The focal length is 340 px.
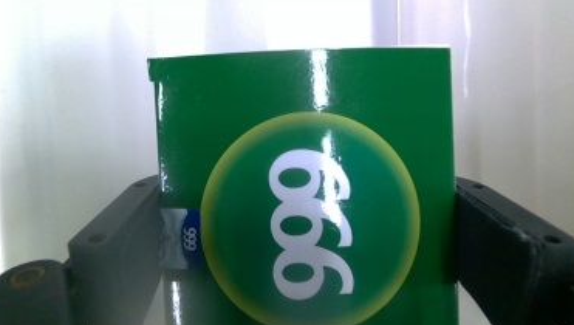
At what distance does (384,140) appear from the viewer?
0.081 meters

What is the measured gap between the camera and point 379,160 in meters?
0.080

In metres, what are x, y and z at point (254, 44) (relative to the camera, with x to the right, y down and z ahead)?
(-0.021, -0.076, 0.217)

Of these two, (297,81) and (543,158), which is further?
(543,158)

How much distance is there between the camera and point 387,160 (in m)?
0.081

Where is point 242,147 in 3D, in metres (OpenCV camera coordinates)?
(-0.011, -0.003, 0.080)

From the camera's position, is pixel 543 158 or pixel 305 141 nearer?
pixel 305 141

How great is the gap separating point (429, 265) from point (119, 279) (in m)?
0.071

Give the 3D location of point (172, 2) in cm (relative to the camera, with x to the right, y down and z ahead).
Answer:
(-7.4, -10.4, 21.6)

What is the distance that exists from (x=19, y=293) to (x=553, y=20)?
0.946 ft

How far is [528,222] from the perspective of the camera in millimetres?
71

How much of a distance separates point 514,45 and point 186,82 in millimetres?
221

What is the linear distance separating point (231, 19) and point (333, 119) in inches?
6.54

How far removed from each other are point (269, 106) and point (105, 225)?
0.045m

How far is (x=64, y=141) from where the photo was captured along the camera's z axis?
0.726ft

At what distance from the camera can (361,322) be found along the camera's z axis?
0.081 metres

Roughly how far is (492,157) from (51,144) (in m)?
0.291

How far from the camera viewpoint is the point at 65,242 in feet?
0.737

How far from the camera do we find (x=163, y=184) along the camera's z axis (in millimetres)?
83

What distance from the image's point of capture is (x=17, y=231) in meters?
0.226

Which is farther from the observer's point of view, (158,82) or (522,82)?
(522,82)
